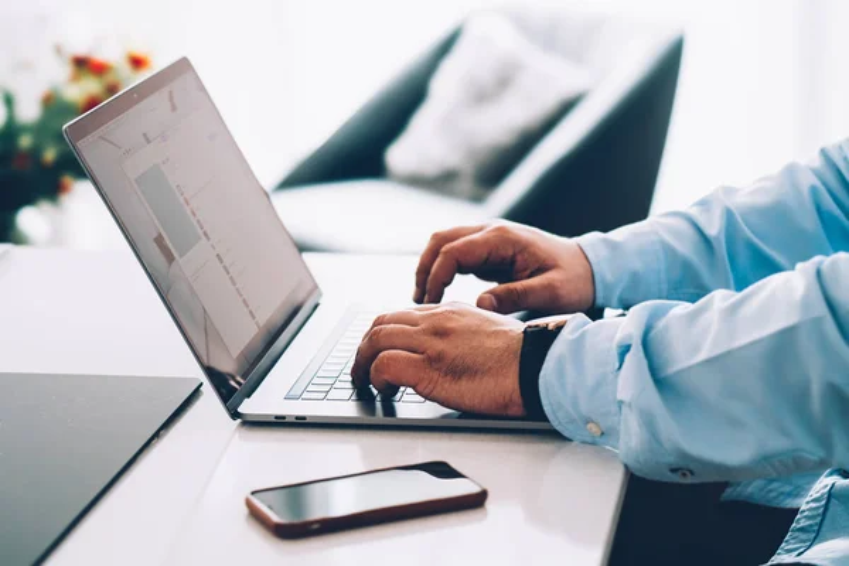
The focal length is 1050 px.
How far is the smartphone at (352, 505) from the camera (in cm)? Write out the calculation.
Opposite edges: (253, 517), (475, 481)
Physical size across the line of sight ~ 15.4 cm
Size in the image = sqrt((475 - 253)**2 + (517 - 481)**2) = 225 px
Distance = focal length * physical size / size in the image = 1050 * 15.4 / 225 = 71.9 cm
